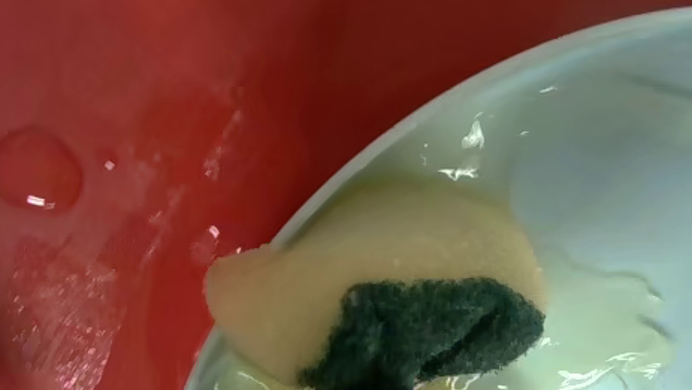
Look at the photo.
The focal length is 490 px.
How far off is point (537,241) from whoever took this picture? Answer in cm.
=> I'd estimate 9.6 cm.
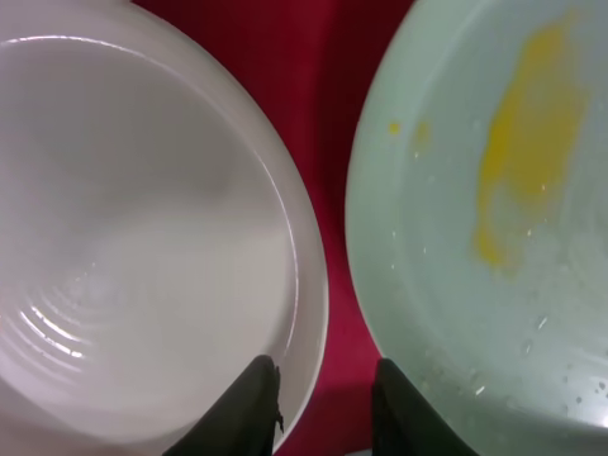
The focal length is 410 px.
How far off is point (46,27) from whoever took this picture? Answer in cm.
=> I'd estimate 13.1 cm.
